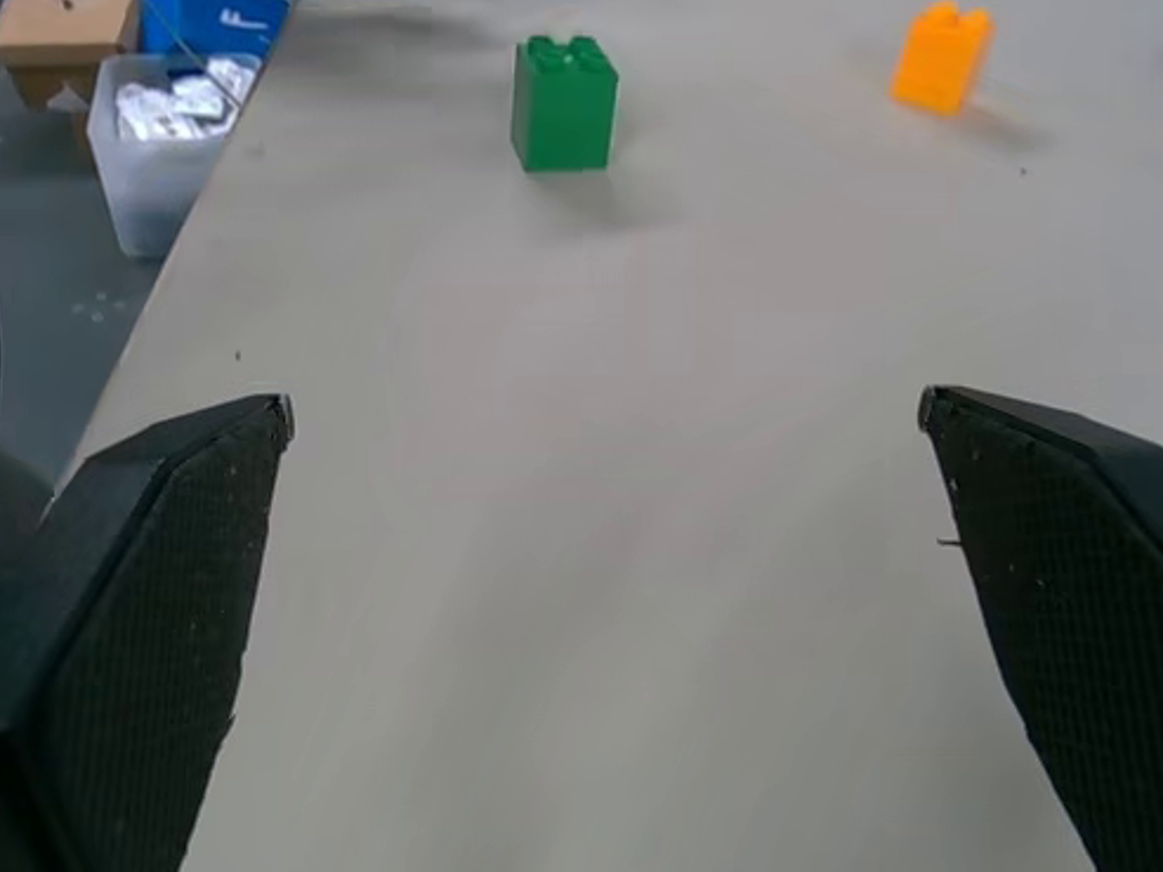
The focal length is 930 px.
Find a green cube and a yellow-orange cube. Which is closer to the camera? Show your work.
Green cube: pixel (564, 81), depth ≈ 31.8 cm
Yellow-orange cube: pixel (947, 41), depth ≈ 41.4 cm
Compare the depths: 31.8 < 41.4
Answer: green cube
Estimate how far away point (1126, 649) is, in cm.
6.9
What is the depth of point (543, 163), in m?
0.339
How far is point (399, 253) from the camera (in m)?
0.295
